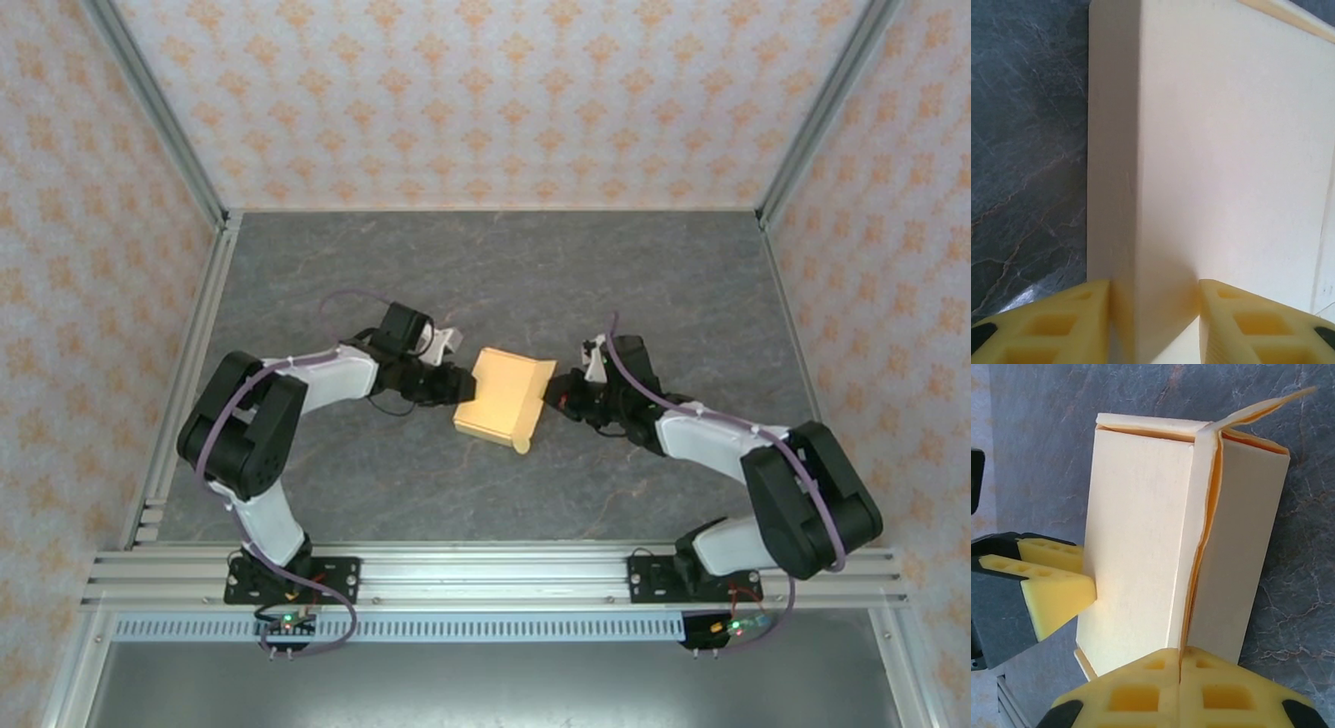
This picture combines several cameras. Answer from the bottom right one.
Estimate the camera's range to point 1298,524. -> roughly 129 mm
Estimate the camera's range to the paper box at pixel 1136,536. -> roughly 155 mm
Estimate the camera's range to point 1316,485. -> roughly 122 mm
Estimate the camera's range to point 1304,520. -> roughly 127 mm
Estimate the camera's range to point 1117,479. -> roughly 165 mm
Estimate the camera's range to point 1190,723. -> roughly 57 mm
